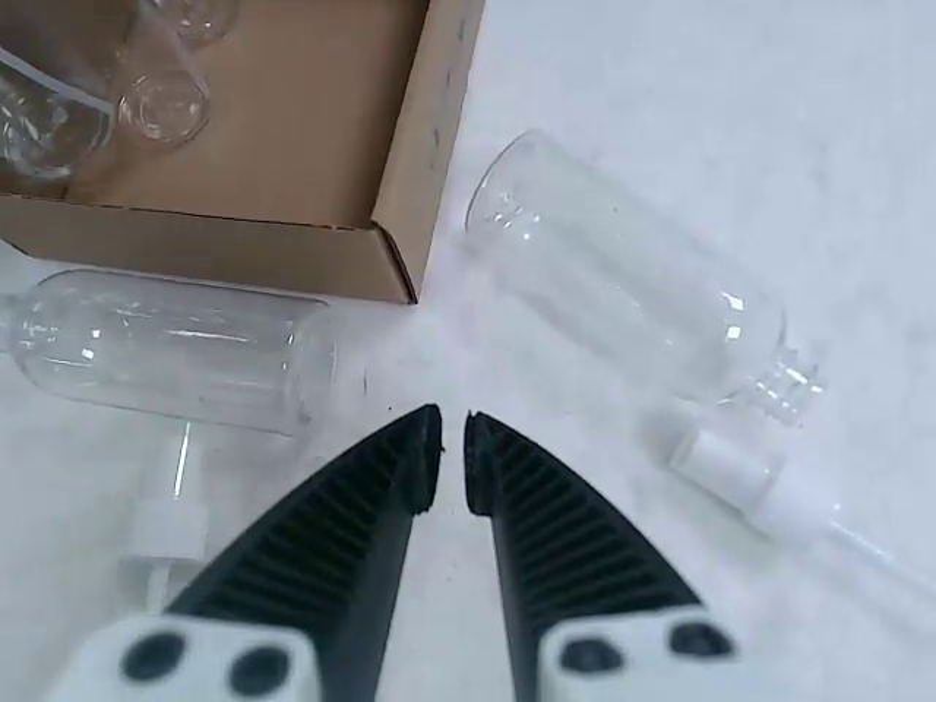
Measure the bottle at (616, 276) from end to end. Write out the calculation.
True span ≈ 12.9 cm
Edges: (481, 182), (804, 408)
Span in pixels = sqrt((804 - 481)^2 + (408 - 182)^2) = 394 px
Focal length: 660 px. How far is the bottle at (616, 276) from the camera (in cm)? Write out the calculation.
Depth = focal length * true span / span in pixels = 660 * 12.9 / 394 = 21.6 cm
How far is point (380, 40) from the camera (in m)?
0.264
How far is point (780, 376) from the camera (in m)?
0.205
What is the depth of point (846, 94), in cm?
23.5
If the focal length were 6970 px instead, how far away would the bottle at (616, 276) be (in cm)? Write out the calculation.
Depth = focal length * true span / span in pixels = 6970 * 12.9 / 394 = 228.2 cm
